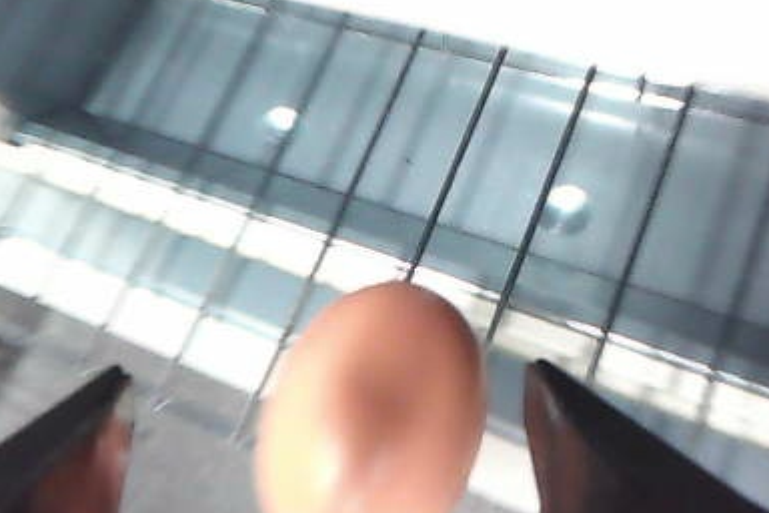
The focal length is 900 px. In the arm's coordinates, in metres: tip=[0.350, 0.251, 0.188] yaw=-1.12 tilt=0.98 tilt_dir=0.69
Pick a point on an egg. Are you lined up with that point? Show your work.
Egg: pixel (369, 427)
Spot straight below the gripper: (415, 475)
Error right in the picture ≈ -0.007 m
Error up in the picture ≈ 0.007 m
Picture right, in the arm's axes = (cos(yaw), sin(yaw)) = (cos(-1.12), sin(-1.12)) = (0.436, -0.900)
Picture up, in the arm's axes = (-sin(yaw), cos(yaw)) = (0.900, 0.436)
Move = error right · picture right + error up · picture up = -0.007 · (0.436, -0.900) + 0.007 · (0.900, 0.436) = (0.003, 0.009) m
Target = tip + move = (0.350, 0.251) + (0.003, 0.009) = (0.353, 0.260) m
Length of the move = √(0.003² + 0.009²) = 0.009 m
Lined up (within 0.02 m)? 0.009 < 0.02, so yes
